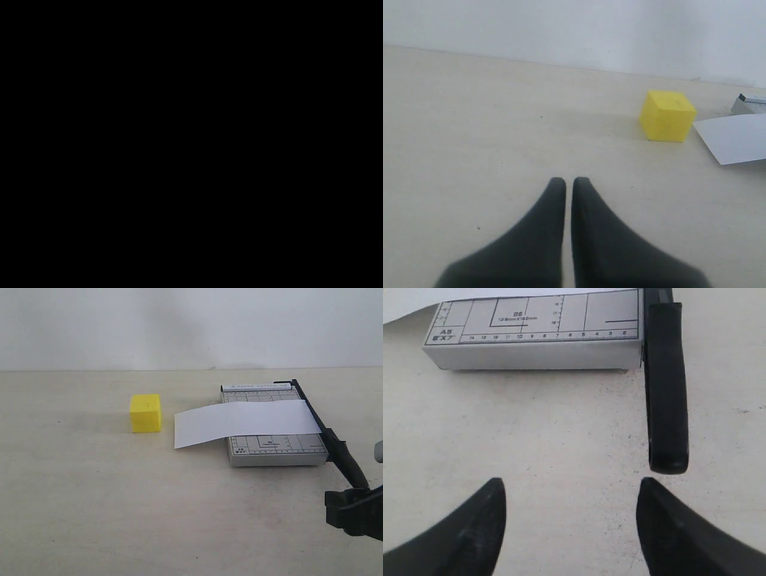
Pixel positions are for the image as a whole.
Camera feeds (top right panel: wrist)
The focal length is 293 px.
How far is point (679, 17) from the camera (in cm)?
63.2
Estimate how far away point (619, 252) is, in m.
0.064
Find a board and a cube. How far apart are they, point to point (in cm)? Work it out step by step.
Board: at (751, 103), depth ≈ 56.0 cm
Cube: at (667, 116), depth ≈ 45.2 cm
Offset across the image ≈ 19.3 cm
Depth offset = 56.0 - 45.2 = 10.8 cm
Straight-line distance = √(offset across the image² + depth offset²) = √(19.3² + 10.8²) = 22.1 cm
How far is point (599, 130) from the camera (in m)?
0.484
